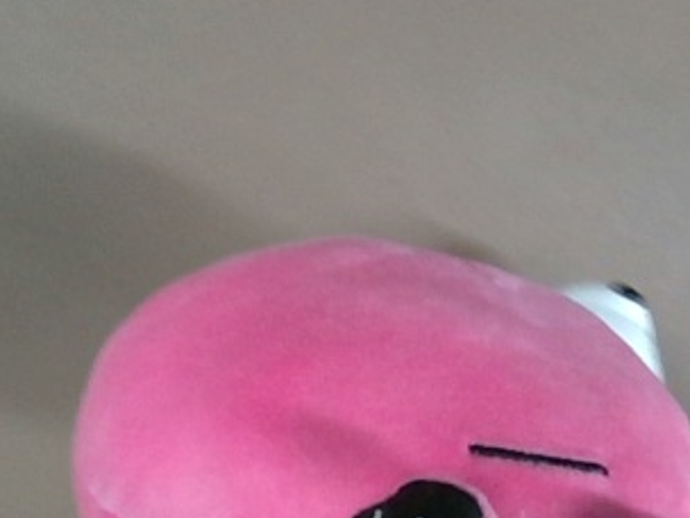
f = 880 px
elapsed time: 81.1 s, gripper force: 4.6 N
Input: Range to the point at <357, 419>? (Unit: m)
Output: approx. 0.192 m
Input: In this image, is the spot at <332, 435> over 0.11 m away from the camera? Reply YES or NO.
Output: YES
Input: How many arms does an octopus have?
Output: An octopus has eight arms.
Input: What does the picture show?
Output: A pink plush with black stitched details lies against a plain grayish-beige surface, with a white object with a dark tip partly visible behind it.
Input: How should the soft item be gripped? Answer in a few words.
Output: Gently, with a light squeeze.
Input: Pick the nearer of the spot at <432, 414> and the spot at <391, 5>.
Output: the spot at <432, 414>
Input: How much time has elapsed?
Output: 81.1 seconds have elapsed.
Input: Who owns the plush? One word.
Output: Unknown
